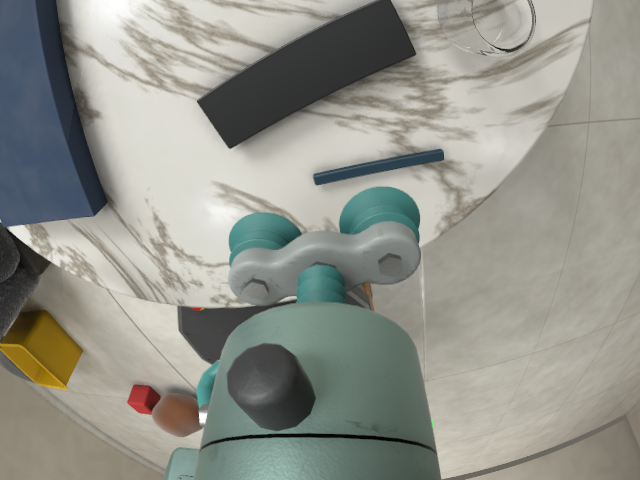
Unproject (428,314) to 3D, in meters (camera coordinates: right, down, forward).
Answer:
(0.412, 0.283, 1.182)

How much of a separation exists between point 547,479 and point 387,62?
5045 millimetres

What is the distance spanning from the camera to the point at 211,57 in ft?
0.88

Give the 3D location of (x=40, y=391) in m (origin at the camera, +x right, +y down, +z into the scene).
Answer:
(-2.385, 1.293, 1.878)

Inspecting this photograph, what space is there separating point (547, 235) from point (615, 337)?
1.28 metres

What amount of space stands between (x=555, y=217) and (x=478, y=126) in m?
0.88

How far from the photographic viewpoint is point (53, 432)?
1.85 m

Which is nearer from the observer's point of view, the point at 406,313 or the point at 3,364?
the point at 406,313

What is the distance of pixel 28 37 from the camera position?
201mm

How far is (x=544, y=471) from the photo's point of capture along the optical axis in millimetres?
2856

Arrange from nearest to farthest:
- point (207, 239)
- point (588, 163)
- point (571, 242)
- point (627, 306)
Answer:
point (207, 239) < point (588, 163) < point (571, 242) < point (627, 306)

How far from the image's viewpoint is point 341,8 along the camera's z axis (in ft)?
0.80

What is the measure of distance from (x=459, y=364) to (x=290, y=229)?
5.131 feet

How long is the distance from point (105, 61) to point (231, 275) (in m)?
0.32

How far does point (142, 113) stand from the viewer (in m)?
0.30

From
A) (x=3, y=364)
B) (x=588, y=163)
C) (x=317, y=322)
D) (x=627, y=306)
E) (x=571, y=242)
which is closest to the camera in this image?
(x=317, y=322)

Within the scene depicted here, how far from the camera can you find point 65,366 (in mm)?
1288

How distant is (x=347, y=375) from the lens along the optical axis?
54 millimetres

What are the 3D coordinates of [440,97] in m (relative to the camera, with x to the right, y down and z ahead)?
(0.119, -0.141, 0.290)

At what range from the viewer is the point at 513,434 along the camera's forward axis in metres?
2.19

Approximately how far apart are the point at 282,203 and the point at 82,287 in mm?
1275

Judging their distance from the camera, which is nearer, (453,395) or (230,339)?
(230,339)

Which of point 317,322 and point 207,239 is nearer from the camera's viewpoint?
point 317,322
